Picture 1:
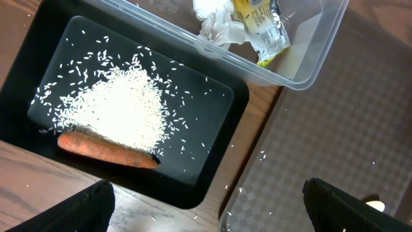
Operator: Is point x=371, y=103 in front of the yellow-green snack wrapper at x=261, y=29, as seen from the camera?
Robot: No
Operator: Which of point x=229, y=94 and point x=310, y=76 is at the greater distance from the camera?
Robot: point x=229, y=94
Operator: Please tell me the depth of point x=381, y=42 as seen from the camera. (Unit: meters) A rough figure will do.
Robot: 0.34
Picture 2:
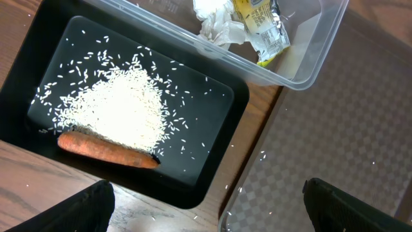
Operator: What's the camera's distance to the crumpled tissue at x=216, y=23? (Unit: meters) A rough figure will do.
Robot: 0.26
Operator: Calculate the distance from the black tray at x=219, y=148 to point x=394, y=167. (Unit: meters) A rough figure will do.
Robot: 0.31
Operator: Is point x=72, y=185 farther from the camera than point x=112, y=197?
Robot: Yes
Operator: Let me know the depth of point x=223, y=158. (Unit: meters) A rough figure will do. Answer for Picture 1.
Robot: 0.29
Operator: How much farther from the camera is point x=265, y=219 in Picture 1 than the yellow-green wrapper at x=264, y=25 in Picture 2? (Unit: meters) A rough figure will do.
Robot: 0.04
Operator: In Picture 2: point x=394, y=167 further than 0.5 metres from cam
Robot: No
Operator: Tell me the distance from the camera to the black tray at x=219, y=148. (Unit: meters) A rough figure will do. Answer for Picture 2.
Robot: 0.30
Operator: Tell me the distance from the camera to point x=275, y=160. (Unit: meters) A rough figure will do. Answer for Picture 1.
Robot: 0.32
